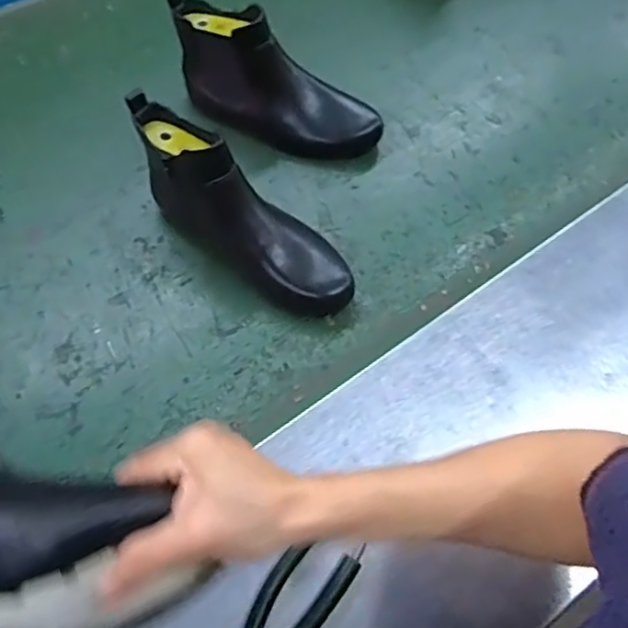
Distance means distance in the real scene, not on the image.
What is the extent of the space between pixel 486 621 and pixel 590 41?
738mm

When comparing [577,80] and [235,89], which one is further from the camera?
[577,80]

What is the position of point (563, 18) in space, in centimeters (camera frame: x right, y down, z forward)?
(35.8, -42.8, 84.3)

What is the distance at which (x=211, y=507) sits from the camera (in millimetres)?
347

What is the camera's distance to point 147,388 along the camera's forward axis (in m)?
0.583

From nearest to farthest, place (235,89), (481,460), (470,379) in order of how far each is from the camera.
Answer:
1. (481,460)
2. (470,379)
3. (235,89)

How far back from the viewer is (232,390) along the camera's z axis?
1.897ft

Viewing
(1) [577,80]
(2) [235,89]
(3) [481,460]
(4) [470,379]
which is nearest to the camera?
(3) [481,460]

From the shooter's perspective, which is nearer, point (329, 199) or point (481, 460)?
point (481, 460)

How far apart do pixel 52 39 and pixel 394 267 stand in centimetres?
56.8

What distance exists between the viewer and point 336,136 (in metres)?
0.710

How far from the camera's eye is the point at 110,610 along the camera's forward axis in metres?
0.344

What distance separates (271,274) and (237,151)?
20.3 centimetres

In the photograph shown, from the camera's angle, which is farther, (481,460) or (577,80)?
(577,80)

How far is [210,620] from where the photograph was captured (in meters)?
0.457

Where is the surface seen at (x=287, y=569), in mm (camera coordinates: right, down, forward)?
(-21, 184, 471)

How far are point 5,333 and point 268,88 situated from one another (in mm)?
384

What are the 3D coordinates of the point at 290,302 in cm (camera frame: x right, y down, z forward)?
(-2.5, -1.5, 61.1)

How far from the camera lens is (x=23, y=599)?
33.1 centimetres

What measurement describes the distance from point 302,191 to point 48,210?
0.289m

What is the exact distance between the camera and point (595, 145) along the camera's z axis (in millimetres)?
726

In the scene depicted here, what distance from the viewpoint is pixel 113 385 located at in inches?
22.88

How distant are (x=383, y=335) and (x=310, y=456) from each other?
0.146 m
